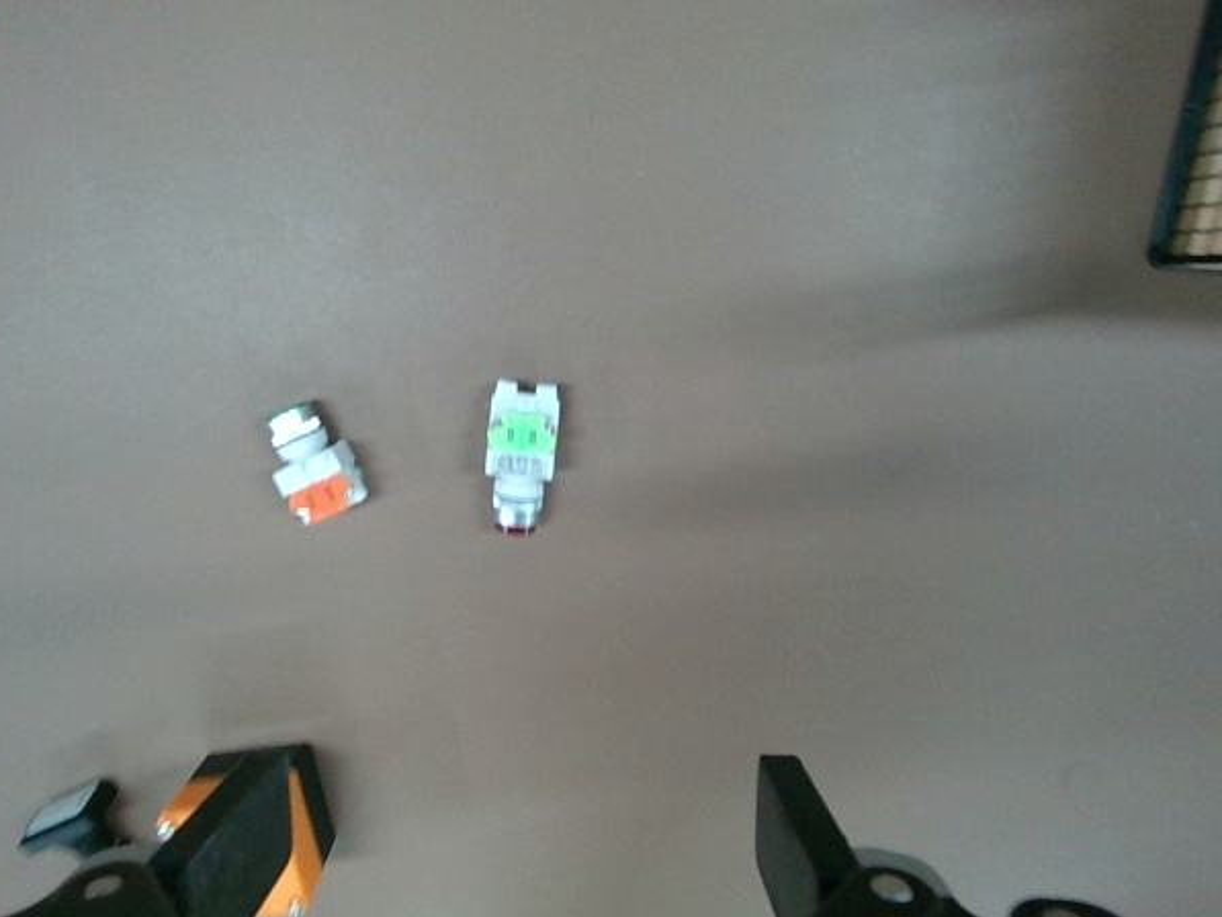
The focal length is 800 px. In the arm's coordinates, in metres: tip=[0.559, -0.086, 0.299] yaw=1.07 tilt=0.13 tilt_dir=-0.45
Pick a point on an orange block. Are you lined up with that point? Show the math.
Orange block: pixel (318, 467)
Going straight down, the gripper lands at: (551, 488)
Gap right in the picture ≈ -0.125 m
Gap up in the picture ≈ 0.022 m
Picture right, in the arm's axes = (cos(yaw), sin(yaw)) = (cos(1.07), sin(1.07)) = (0.480, 0.877)
Picture up, in the arm's axes = (-sin(yaw), cos(yaw)) = (-0.877, 0.480)
Move = gap right · picture right + gap up · picture up = -0.125 · (0.480, 0.877) + 0.022 · (-0.877, 0.480) = (-0.079, -0.099) m
Goal = tip + move = (0.559, -0.086) + (-0.079, -0.099) = (0.480, -0.185) m
Length of the move = √((-0.079)² + (-0.099)²) = 0.127 m
Lined up (within 0.02 m)? 0.127 ≥ 0.02, so no
